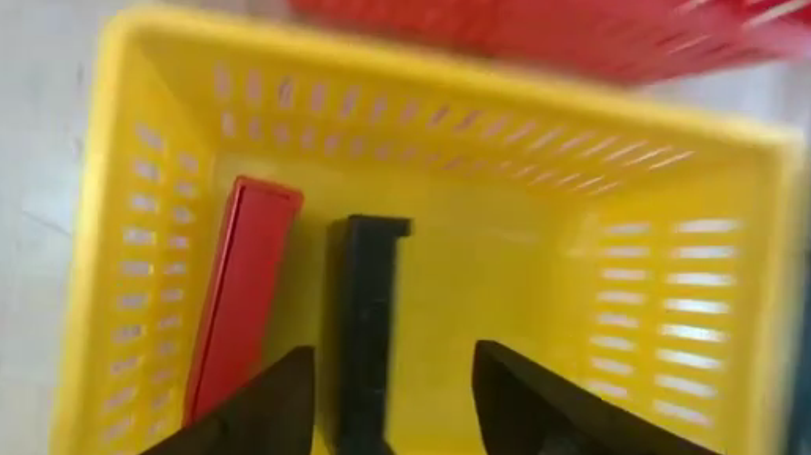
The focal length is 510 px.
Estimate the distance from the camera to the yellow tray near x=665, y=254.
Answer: 14.1cm.
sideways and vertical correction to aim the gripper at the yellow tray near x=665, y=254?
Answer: Right: 7.7cm / up: 1.2cm.
